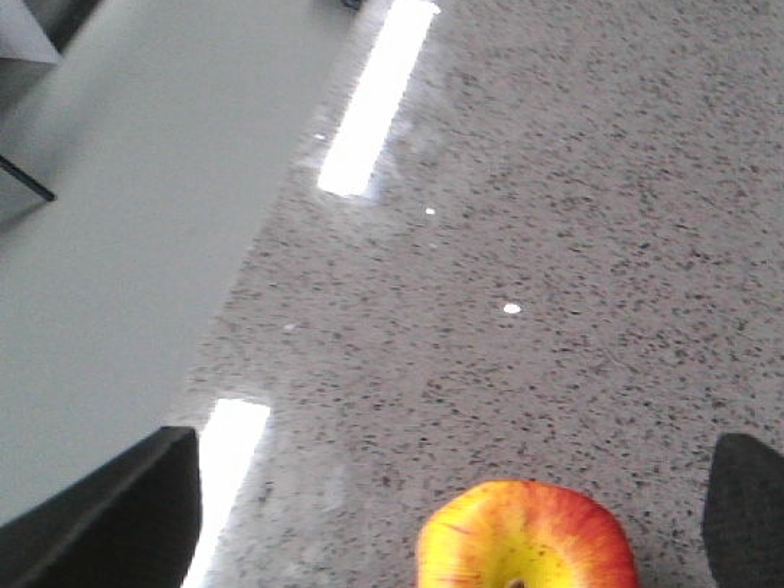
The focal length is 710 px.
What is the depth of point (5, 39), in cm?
172.5
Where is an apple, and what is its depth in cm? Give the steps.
Pixel: (527, 578)
Edges: (417, 576), (636, 576)
Size in pixels = 636 − 417 = 219 px
Real size ≈ 5.9 cm
Distance = focal length × real size / size in pixels = 710 × 5.9 / 219 = 19.1 cm
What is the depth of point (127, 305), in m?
1.367
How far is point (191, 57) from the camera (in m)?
1.731
